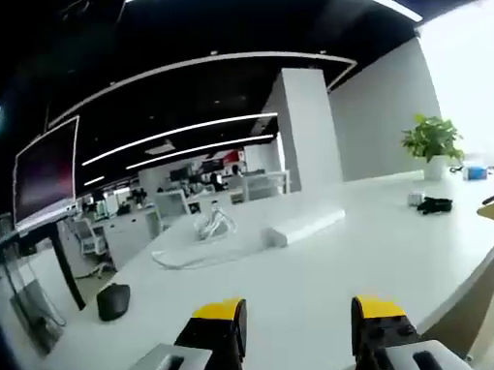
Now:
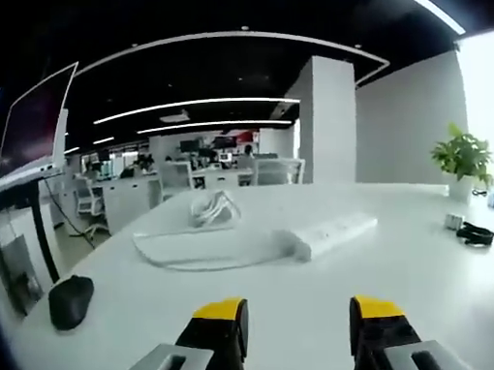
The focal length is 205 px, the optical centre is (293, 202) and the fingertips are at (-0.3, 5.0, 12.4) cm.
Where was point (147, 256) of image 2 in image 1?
[167, 264]
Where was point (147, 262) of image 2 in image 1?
[168, 267]
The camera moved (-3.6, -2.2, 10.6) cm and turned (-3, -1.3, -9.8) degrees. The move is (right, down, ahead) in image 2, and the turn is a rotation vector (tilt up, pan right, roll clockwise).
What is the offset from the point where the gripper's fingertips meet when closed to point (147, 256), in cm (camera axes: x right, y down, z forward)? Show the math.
Match in image 1: (167, 264)
Lens distortion: too large to triangulate
Estimated depth ≈ 25.3 cm
Right of the camera ≈ -22.7 cm
Down from the camera ≈ 8.4 cm
From the fingertips = (right, down, depth) − fingertips = (-22.7, 8.4, 25.3) − (-0.3, 5.0, 12.4) = (-22.4, 3.4, 12.9) cm
Is that point where the fingertips would close? no
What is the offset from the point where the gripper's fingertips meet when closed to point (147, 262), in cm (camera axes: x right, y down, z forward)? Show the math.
Match in image 1: (168, 267)
Lens distortion: too large to triangulate
Estimated depth ≈ 24.2 cm
Right of the camera ≈ -21.9 cm
Down from the camera ≈ 9.0 cm
From the fingertips = (right, down, depth) − fingertips = (-21.9, 9.0, 24.2) − (-0.3, 5.0, 12.4) = (-21.6, 4.0, 11.8) cm
Is that point where the fingertips would close? no
